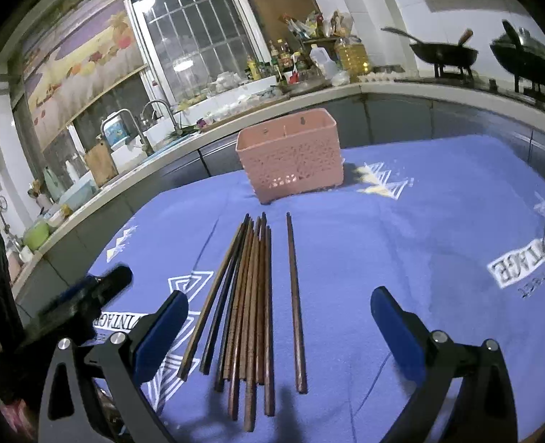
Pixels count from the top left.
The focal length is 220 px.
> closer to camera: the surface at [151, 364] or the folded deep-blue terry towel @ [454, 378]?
Not in frame
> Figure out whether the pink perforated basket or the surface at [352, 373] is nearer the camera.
The surface at [352, 373]
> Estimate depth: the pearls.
Not visible
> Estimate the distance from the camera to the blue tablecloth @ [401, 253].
211 millimetres
